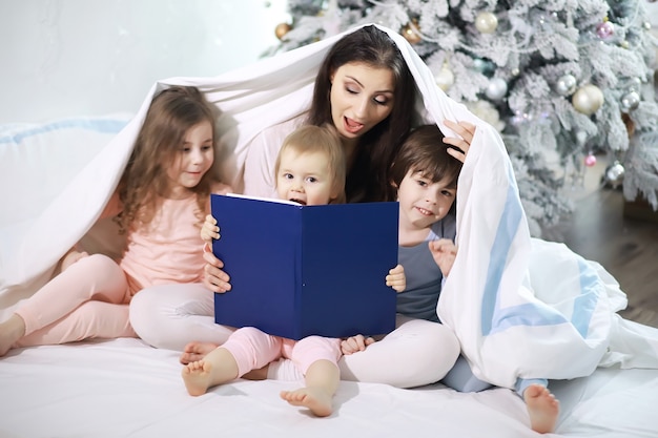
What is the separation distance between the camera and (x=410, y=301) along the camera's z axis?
154 cm

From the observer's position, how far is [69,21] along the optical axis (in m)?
2.28

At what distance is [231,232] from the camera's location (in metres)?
1.37

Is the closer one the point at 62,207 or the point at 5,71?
the point at 62,207

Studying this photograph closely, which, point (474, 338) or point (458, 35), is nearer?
point (474, 338)

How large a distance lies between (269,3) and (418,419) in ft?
6.06

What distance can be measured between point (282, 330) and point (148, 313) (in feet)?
0.93

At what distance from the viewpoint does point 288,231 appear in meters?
1.29

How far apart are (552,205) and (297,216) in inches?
59.0

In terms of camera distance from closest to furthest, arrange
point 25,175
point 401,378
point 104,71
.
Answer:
1. point 401,378
2. point 25,175
3. point 104,71

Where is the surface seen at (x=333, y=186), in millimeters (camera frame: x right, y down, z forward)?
(10, -66, 1487)

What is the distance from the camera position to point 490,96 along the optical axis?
229 centimetres

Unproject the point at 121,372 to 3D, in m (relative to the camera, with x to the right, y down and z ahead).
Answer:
(-0.37, 0.28, 1.33)

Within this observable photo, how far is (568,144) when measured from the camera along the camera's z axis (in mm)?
2531

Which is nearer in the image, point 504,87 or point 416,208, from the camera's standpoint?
point 416,208

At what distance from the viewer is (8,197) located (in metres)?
1.94

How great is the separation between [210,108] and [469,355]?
819mm

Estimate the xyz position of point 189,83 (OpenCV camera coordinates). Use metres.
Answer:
(-0.31, -0.30, 1.66)

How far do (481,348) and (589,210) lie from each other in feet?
6.92

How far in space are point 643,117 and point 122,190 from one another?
180cm

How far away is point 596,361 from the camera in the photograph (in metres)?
1.40

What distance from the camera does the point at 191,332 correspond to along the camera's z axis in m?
1.44

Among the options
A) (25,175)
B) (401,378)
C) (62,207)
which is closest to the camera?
(401,378)
